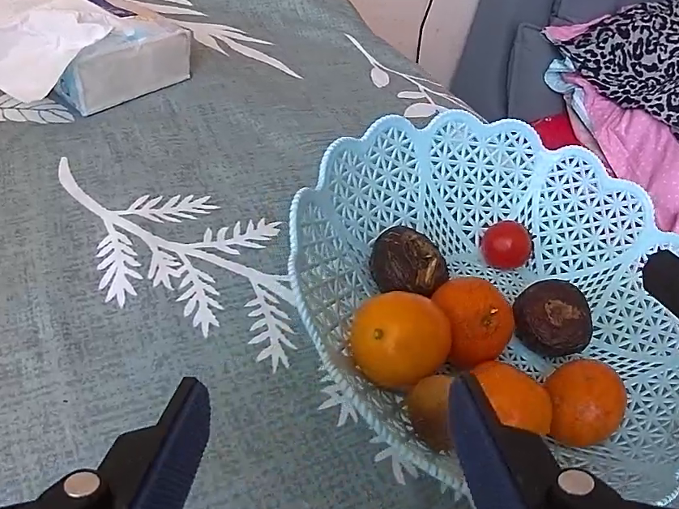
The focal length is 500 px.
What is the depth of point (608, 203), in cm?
25.3
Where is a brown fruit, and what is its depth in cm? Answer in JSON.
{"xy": [407, 261], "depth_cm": 21.9}
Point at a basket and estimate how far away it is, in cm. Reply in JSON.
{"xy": [462, 173], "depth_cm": 27.1}
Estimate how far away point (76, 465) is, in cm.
15.2
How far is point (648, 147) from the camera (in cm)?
105.8
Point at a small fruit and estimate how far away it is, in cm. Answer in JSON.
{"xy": [399, 338], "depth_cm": 16.8}
